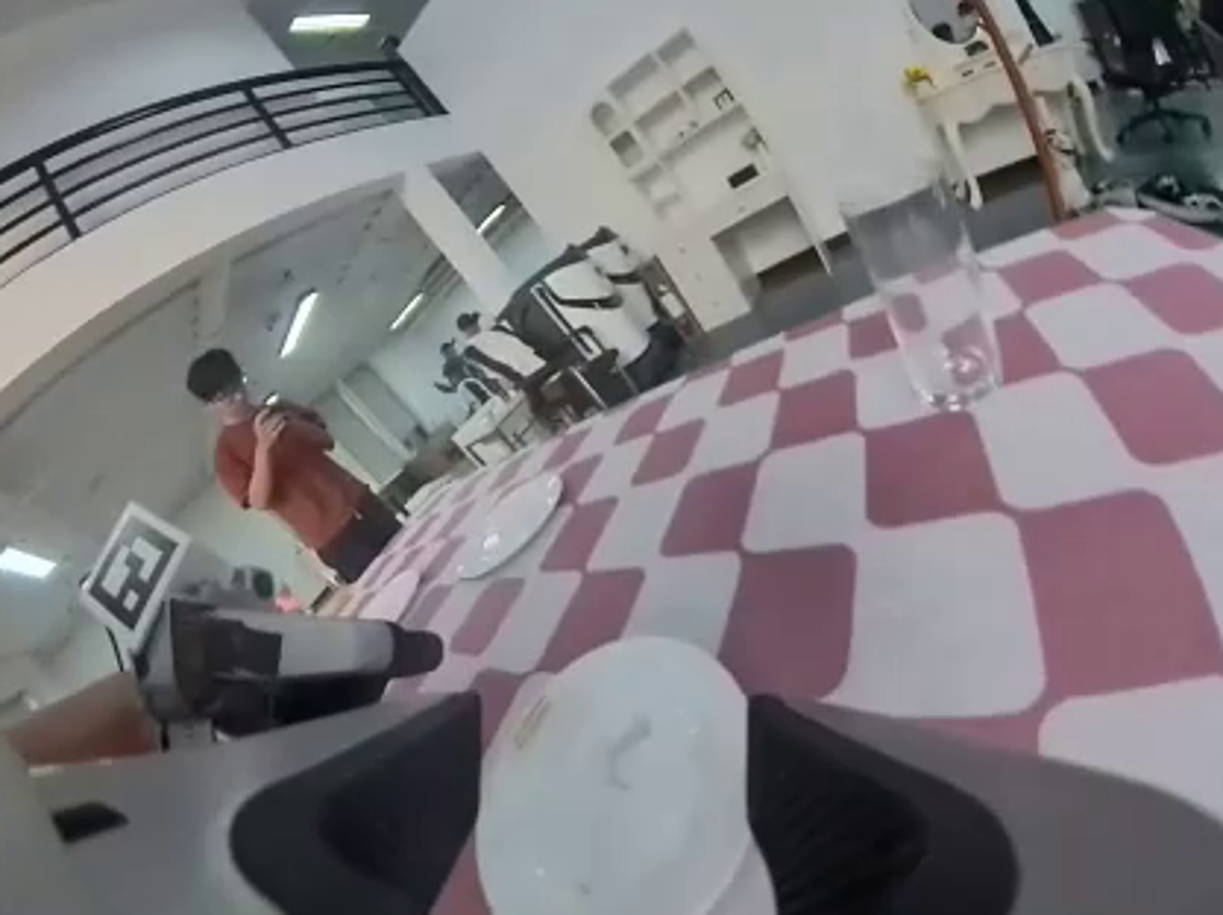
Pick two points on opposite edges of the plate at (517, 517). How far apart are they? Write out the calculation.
Actual span ≈ 16.1 cm
Edge pixels: (458, 576), (558, 476)
Apparent span = sqrt((558 - 458)^2 + (576 - 476)^2) = 141 px
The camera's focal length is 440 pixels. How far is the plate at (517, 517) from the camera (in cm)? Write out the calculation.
Depth = focal length * actual span / apparent span = 440 * 16.1 / 141 = 50.2 cm
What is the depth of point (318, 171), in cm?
221.1
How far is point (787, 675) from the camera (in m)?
0.175
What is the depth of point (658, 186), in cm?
301.8
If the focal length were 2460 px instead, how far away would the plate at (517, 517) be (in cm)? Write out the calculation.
Depth = focal length * actual span / apparent span = 2460 * 16.1 / 141 = 280.9 cm
